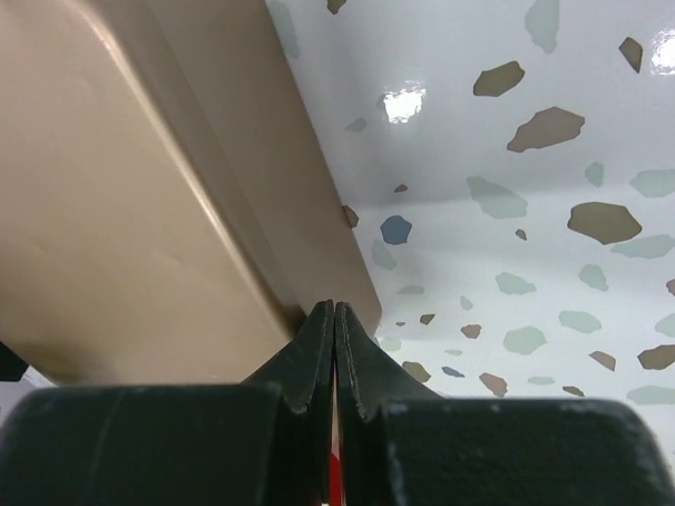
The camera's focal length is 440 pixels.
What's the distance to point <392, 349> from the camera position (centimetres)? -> The depth is 23 cm.
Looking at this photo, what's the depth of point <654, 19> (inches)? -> Roughly 4 in.
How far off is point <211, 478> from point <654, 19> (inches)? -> 5 in or so.
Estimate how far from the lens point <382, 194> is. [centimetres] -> Around 16 cm.
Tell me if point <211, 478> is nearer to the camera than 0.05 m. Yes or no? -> Yes
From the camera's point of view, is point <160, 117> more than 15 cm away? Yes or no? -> No
